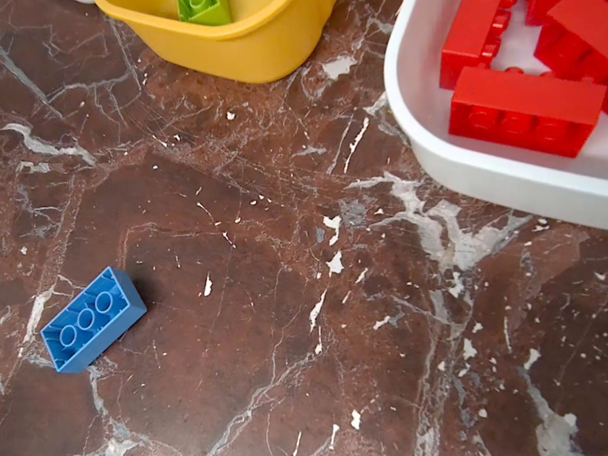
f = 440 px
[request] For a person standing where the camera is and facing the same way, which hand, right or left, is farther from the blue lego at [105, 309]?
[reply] right
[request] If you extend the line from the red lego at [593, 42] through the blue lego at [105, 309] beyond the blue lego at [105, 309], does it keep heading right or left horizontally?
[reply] left
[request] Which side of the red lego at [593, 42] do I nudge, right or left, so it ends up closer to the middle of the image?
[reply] right
